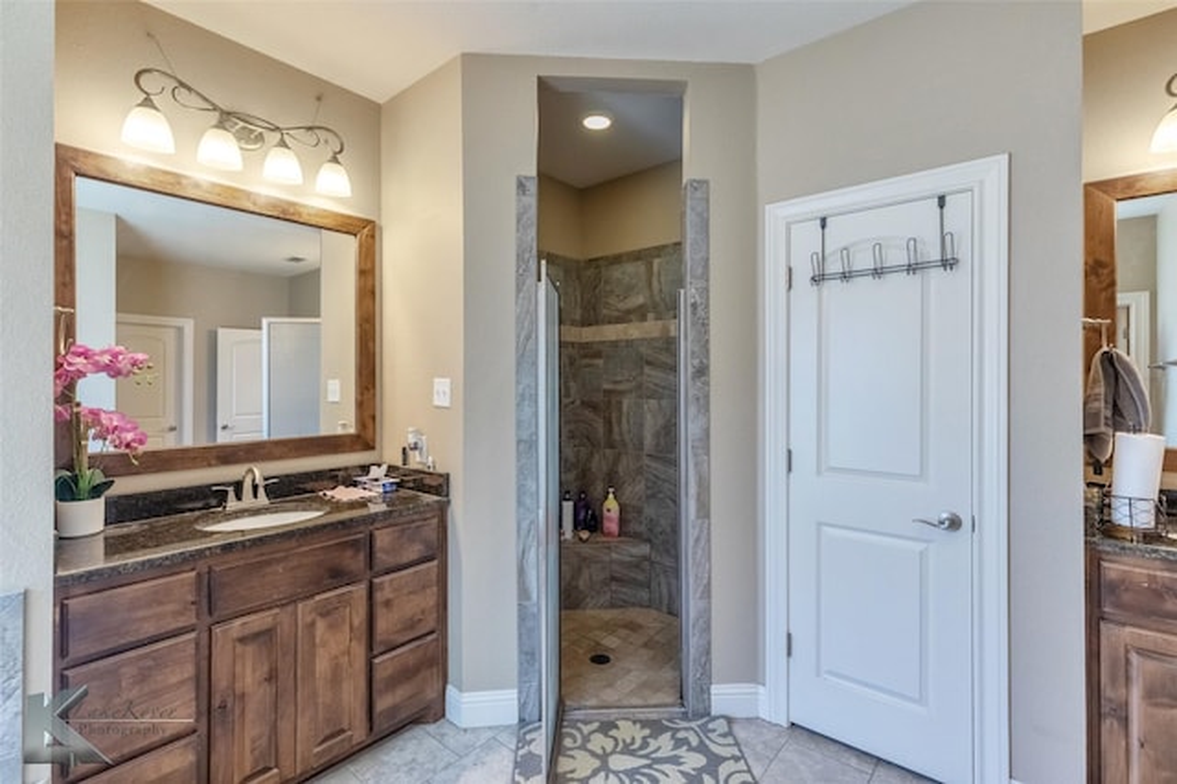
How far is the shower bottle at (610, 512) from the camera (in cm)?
354.3
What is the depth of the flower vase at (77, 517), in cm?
166.4
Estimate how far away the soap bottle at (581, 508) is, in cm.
363.9
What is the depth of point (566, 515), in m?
3.594
